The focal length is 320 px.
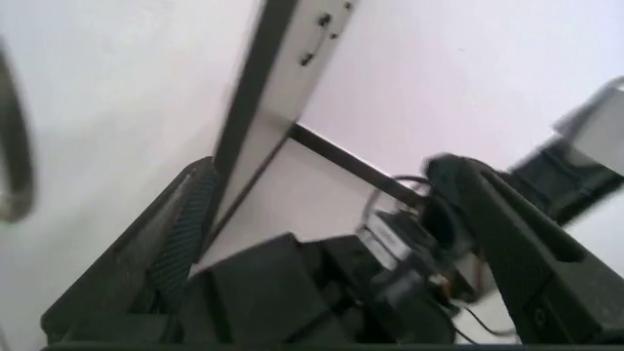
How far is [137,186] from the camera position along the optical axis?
0.35 metres

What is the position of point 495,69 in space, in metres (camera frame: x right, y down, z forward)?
(0.577, -0.340, 0.959)

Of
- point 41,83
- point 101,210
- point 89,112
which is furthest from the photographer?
point 101,210

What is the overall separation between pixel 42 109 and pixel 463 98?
3.544ft

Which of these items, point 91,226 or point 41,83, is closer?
point 41,83

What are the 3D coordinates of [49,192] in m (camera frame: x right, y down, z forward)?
(-0.201, 0.010, 0.243)

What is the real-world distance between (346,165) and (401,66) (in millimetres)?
409

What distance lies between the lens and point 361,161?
1.23 metres

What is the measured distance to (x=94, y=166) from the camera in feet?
0.93

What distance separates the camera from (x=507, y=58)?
0.94 meters

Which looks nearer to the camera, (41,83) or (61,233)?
(41,83)

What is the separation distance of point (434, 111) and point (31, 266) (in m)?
1.08

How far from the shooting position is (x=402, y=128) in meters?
1.11

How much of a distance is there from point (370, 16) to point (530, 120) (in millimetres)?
680

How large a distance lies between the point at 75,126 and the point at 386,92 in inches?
37.93

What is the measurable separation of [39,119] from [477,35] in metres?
1.05

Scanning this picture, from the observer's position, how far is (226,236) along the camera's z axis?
109.3 cm

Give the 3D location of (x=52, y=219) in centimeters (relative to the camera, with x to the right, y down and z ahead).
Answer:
(-20.7, 3.2, 25.3)

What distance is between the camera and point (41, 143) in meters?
0.22

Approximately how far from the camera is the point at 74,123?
0.25 m

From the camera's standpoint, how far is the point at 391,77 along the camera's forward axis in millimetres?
1035

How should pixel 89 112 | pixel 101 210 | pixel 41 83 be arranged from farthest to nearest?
pixel 101 210 → pixel 89 112 → pixel 41 83
